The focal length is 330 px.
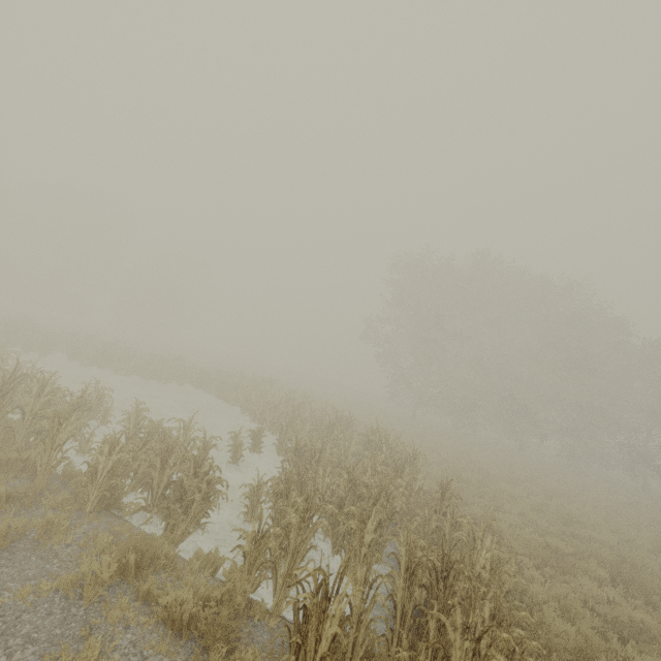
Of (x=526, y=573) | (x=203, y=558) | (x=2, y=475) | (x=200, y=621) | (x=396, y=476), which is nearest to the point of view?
(x=200, y=621)

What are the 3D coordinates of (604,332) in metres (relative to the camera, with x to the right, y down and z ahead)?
(22.19, 0.13, 26.75)

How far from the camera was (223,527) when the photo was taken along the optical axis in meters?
8.05

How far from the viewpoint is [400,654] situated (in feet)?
11.2

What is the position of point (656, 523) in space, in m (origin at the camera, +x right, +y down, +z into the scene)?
(15.99, 9.45, 16.22)

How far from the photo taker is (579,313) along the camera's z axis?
29.0 m

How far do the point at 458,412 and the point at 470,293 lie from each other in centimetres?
1038

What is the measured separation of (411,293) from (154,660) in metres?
29.8

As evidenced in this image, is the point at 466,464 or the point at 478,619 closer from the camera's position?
the point at 478,619

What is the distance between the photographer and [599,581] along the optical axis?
28.6 feet

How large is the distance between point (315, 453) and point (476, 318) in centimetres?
2471

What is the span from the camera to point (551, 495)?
16.5 metres

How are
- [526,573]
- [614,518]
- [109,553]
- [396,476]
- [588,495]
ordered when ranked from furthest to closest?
[588,495]
[614,518]
[396,476]
[526,573]
[109,553]

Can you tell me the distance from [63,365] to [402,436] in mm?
22535

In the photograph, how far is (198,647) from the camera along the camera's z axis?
4.16 metres

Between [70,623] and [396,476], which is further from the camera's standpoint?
[396,476]

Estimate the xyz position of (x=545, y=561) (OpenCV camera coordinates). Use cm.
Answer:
(582, 624, 893)

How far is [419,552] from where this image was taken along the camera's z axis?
6.06 meters

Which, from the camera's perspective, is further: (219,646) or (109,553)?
(109,553)

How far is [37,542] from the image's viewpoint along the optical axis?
5.19m

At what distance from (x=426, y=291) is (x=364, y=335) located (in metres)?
7.71

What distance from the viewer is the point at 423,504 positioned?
1101 centimetres
